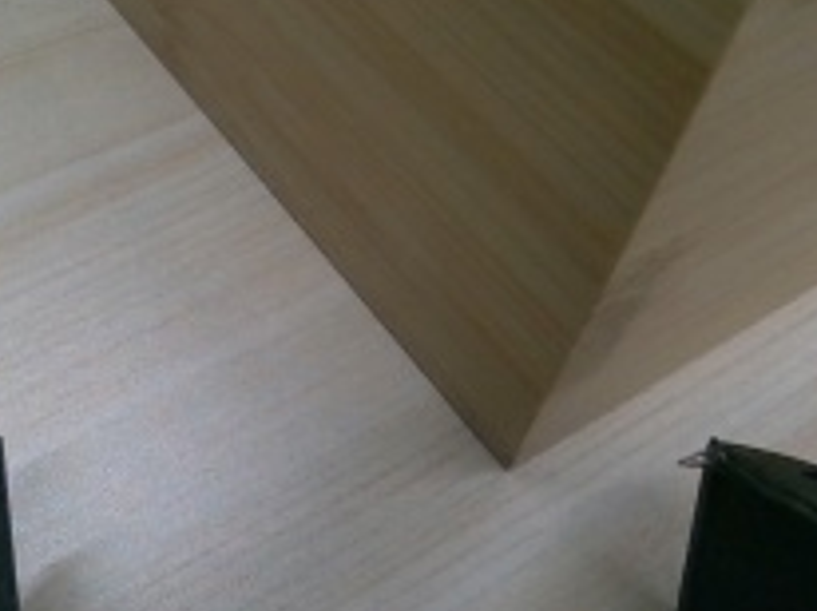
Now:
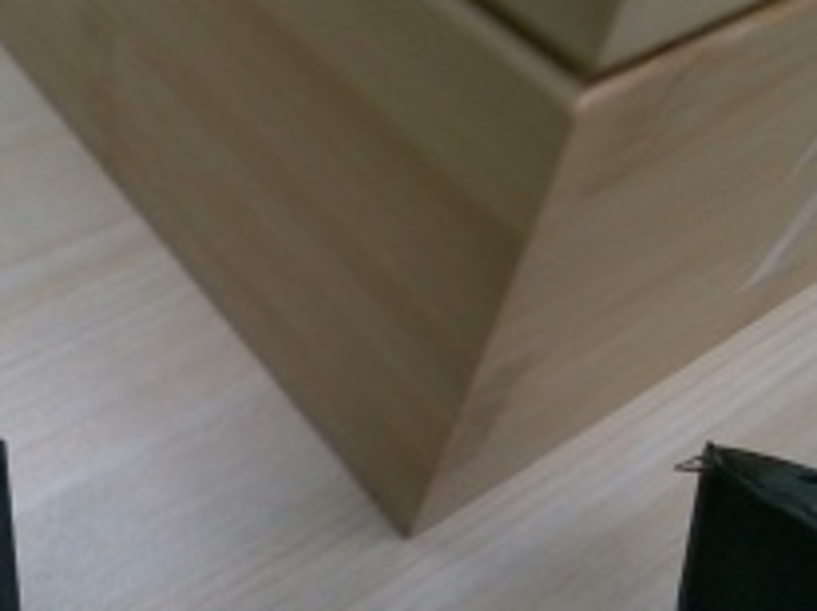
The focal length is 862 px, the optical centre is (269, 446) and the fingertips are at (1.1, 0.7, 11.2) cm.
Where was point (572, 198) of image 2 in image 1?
[772, 19]
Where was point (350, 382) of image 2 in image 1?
[450, 286]
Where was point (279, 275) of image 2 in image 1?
[366, 164]
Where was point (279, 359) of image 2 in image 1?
[360, 265]
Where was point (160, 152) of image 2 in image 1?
[227, 31]
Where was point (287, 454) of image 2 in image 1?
[370, 371]
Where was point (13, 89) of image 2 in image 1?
out of view
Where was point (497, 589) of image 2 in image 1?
[614, 526]
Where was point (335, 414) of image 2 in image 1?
[426, 325]
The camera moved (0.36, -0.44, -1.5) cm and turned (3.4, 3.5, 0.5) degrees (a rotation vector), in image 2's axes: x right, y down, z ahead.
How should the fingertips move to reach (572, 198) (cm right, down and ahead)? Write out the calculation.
Match in image 1: (772, 19)
Lens distortion: small
Without the rotation = (772, 19) rotated by (-3.4, -3.5, -0.5) degrees = (688, 89)
Shift in x = 688 - 572 = 116 px
Pixels from centre = 688 - 269 = 419 px
Depth = (focal length * move right - pixels from centre * move ahead) / shift = (862 * 0.36 - 419 * (-1.5)) / 116 = (310.32 - (-628.5)) / 116 = 938.82 / 116 = 8.1 cm
Right of the camera = (x - centre x) * depth / focal length = (572 - 269) * 8.1 / 862 = 2.8 cm
Down from the camera = (y - centre y) * depth / focal length = (198 - 446) * 8.1 / 862 = -2.3 cm
Offset = (right, down, depth) - fingertips = (2.8, -2.3, 8.1) - (1.1, 0.7, 11.2) = (1.7, -3.0, -3.1) cm
Would closing now pinch that exact spot? no
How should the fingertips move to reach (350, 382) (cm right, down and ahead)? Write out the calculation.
Match in image 1: (450, 286)
Lens distortion: small
Without the rotation = (450, 286) rotated by (-3.4, -3.5, -0.5) degrees = (393, 339)
Shift in x = 393 - 350 = 43 px
Pixels from centre = 393 - 269 = 124 px
Depth = (focal length * move right - pixels from centre * move ahead) / shift = (862 * 0.36 - 124 * (-1.5)) / 43 = (310.32 - (-186)) / 43 = 496.32 / 43 = 11.5 cm
Right of the camera = (x - centre x) * depth / focal length = (350 - 269) * 11.5 / 862 = 1.1 cm
Down from the camera = (y - centre y) * depth / focal length = (382 - 446) * 11.5 / 862 = -0.9 cm
Offset = (right, down, depth) - fingertips = (1.1, -0.9, 11.5) - (1.1, 0.7, 11.2) = (0.0, -1.6, 0.3) cm
Would closing now pinch that exact spot? maybe
